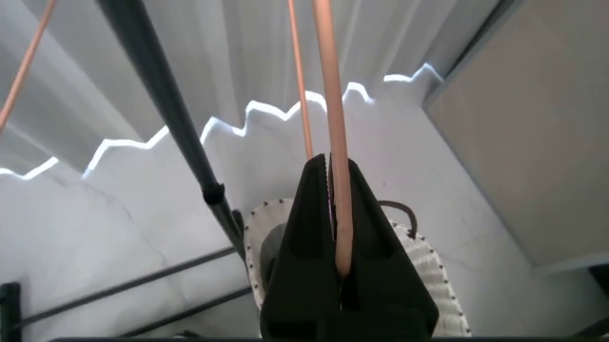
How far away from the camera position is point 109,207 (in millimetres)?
1082

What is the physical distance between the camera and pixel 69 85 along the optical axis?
85.6 cm

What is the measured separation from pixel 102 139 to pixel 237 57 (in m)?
0.60

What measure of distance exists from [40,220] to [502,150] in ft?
5.50

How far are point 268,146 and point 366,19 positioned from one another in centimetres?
58.3

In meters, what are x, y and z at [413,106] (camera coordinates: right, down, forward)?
(0.503, -0.294, 1.385)

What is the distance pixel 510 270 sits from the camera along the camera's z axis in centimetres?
116.3

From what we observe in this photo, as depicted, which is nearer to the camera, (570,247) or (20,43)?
(20,43)

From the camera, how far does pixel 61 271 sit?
3.240ft

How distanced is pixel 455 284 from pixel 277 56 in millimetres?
1028

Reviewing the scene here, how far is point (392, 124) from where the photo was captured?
1.34m

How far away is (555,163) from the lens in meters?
0.99

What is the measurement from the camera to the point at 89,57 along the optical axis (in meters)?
0.79

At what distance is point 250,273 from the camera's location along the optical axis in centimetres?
62.2

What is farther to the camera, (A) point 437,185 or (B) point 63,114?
(A) point 437,185

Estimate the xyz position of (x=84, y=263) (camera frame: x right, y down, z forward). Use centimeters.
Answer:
(-72.4, 30.6, 100.4)

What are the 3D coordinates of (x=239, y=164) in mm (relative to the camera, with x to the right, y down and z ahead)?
(-247, -26, 1203)

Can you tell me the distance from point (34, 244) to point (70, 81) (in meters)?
0.58

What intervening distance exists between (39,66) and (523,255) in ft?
5.62

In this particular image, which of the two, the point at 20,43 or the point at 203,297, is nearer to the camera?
the point at 20,43

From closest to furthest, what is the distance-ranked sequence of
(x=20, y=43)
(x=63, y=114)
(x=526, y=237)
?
(x=20, y=43) → (x=63, y=114) → (x=526, y=237)

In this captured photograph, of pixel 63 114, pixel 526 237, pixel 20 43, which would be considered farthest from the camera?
pixel 526 237

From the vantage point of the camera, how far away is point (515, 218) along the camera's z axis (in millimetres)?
1177
